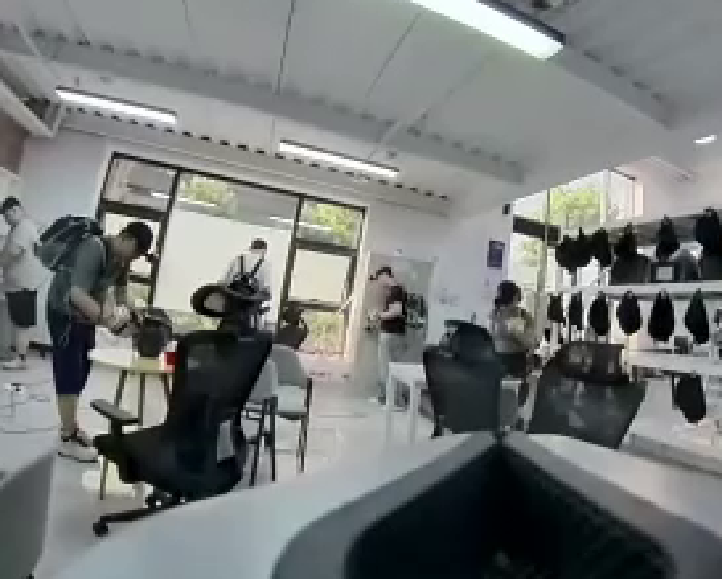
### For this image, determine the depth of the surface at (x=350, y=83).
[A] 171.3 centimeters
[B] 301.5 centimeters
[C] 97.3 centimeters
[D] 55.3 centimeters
B

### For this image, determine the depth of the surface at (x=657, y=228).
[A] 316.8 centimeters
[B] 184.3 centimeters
B

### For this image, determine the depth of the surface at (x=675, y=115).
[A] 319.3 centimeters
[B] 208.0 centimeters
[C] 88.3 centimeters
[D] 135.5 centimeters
B

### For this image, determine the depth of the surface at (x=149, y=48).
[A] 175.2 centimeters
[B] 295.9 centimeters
B

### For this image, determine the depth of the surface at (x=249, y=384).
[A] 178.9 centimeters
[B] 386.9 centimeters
A

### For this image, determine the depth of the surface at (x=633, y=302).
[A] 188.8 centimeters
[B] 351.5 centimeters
A

